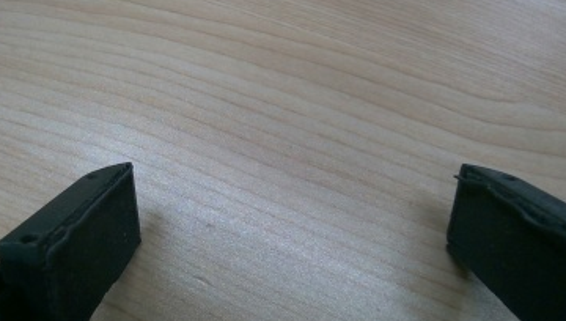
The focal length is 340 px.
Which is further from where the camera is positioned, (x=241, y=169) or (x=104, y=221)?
(x=241, y=169)

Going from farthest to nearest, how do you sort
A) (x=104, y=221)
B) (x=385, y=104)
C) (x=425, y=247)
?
(x=385, y=104) → (x=425, y=247) → (x=104, y=221)

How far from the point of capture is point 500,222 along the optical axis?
0.239 ft

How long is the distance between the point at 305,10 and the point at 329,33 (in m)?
0.02

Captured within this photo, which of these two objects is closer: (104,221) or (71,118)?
(104,221)

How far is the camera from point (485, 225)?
77 millimetres

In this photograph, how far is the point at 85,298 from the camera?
0.06 meters

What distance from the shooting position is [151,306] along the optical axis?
0.294 feet

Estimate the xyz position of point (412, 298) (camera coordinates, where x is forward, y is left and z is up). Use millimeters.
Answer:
(94, -35, -37)

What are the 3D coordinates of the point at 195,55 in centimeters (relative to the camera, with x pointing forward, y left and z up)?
(12.7, 3.3, 4.0)

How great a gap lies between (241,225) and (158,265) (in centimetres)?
2.6

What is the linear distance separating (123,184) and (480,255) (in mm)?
82

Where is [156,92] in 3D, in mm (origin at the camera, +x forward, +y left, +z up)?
(119, 45, 24)

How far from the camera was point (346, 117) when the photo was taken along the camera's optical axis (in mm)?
118

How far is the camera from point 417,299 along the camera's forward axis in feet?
0.31

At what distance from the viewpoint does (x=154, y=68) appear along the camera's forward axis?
0.406 feet

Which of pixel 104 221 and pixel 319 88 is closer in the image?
pixel 104 221

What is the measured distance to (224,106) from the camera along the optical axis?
118 mm

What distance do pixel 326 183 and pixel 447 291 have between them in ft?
0.14

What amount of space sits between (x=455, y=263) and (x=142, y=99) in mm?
112

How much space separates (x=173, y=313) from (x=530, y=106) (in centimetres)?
13.4

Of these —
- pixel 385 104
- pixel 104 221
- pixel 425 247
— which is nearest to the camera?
pixel 104 221

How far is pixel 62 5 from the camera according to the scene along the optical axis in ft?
0.45
